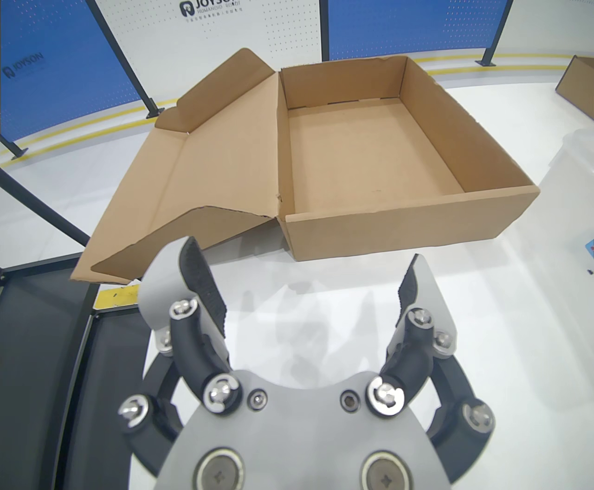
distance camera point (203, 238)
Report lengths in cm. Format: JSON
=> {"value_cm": 18.7}
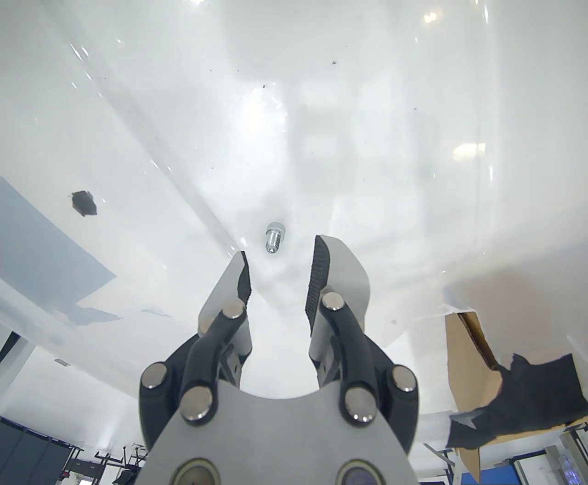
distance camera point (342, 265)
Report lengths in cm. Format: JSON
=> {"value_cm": 10.3}
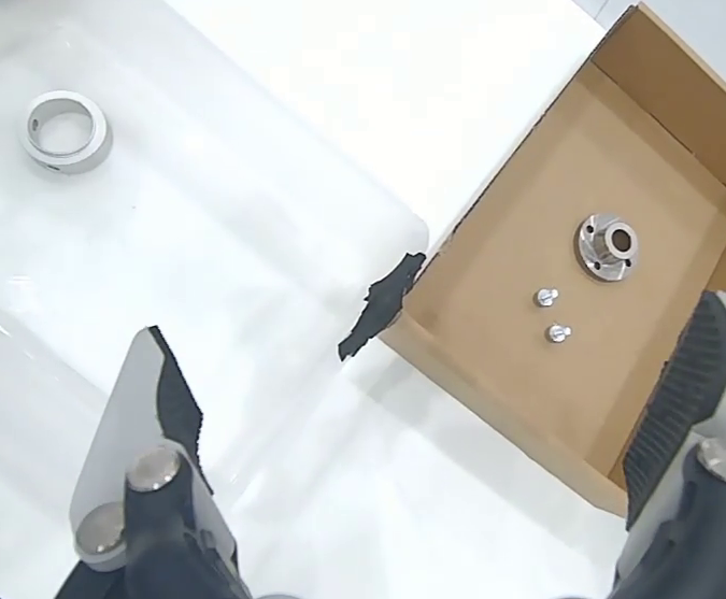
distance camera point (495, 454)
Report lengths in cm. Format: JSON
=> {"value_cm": 35.8}
